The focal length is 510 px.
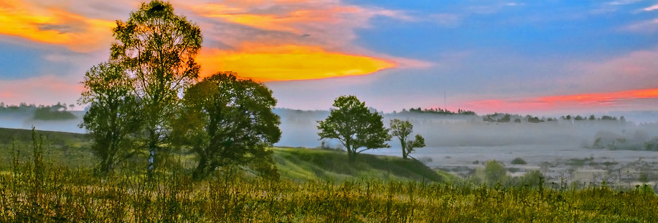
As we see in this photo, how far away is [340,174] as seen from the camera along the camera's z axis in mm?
62616

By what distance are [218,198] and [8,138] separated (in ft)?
170

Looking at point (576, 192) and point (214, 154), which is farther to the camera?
point (214, 154)

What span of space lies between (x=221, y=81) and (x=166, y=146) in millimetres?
5155

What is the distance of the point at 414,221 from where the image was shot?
1116cm

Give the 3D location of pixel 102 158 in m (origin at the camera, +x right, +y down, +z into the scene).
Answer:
(-11.53, 2.39, 25.74)

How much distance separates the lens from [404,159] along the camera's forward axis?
7679cm

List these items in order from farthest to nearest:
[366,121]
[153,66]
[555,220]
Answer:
[366,121], [153,66], [555,220]

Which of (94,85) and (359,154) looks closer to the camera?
(94,85)

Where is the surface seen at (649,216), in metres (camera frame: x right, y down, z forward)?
(8.85, 2.91, 14.39)

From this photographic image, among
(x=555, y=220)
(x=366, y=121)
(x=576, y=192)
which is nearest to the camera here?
(x=555, y=220)

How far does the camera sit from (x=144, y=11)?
25.8m

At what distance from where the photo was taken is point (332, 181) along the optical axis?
17.4m

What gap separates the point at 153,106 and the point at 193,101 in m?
2.16

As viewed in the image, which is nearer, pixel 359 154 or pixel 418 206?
pixel 418 206

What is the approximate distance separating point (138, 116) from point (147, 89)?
1447 millimetres

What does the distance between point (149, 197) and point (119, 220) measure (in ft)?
3.01

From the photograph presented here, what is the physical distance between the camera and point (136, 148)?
26.6m

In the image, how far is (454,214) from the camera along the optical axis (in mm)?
12432

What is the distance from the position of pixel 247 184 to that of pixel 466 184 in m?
8.69

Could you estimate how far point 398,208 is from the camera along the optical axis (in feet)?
40.1

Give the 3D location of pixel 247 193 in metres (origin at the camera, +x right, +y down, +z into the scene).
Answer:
(-2.26, 2.29, 14.19)

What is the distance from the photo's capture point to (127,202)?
37.5 feet
